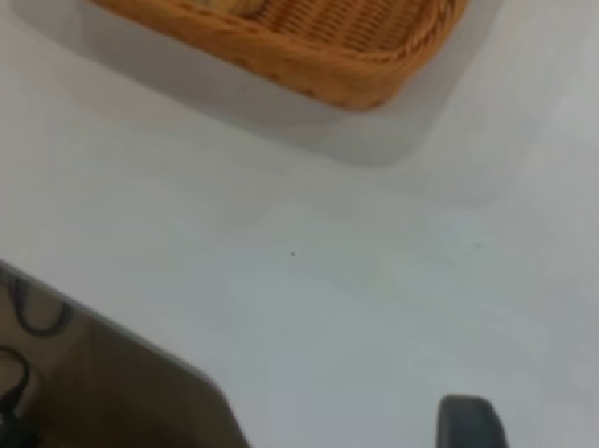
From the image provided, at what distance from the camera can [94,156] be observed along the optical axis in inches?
19.37

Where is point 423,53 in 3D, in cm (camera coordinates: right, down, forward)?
(6.3, -8.6, 41.1)

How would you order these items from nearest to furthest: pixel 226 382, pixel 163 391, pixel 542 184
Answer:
pixel 226 382, pixel 542 184, pixel 163 391

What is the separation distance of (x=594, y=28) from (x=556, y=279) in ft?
0.614

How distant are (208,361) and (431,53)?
0.201 m

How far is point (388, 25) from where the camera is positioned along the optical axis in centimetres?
52.3

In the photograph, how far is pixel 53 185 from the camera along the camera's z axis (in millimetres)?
483

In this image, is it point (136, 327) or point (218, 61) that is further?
point (218, 61)

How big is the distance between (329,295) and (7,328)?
1016 mm

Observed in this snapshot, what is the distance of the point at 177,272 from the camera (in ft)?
1.499

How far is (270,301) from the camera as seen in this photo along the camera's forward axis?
0.449 m

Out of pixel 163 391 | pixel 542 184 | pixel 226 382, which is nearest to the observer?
pixel 226 382

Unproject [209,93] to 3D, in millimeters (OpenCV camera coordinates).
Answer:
(-57, -83, 514)

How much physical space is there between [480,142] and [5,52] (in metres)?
0.307

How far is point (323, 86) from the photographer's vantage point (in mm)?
463

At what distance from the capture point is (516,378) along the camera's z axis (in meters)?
0.430

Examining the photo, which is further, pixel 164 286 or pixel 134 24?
pixel 134 24

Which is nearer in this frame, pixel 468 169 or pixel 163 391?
pixel 468 169

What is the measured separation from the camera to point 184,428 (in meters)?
1.245

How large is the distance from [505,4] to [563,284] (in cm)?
20.5

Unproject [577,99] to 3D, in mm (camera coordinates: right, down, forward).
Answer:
(175, -78, 513)

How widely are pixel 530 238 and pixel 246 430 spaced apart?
0.646 feet

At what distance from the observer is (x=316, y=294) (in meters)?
0.451
